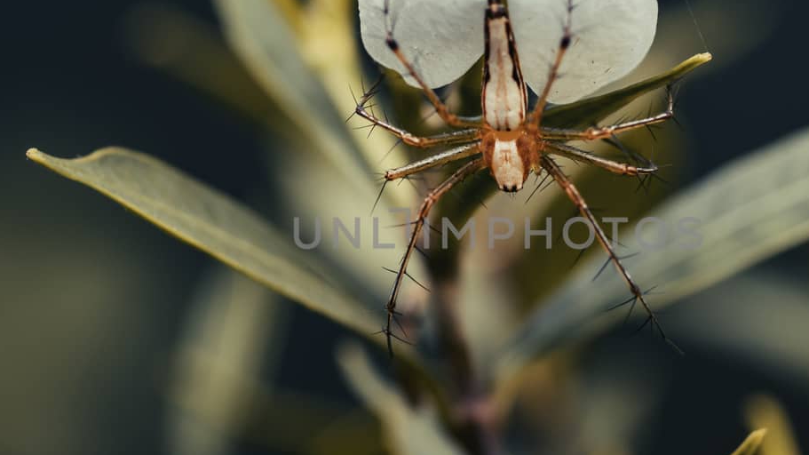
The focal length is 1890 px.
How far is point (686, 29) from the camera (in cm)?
17.4
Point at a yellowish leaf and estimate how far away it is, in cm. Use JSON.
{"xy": [214, 227], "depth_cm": 11.5}
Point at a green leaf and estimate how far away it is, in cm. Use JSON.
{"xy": [743, 219], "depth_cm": 13.3}
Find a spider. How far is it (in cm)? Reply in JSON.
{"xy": [503, 136], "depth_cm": 11.9}
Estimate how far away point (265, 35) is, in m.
0.136
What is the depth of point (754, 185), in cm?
13.4
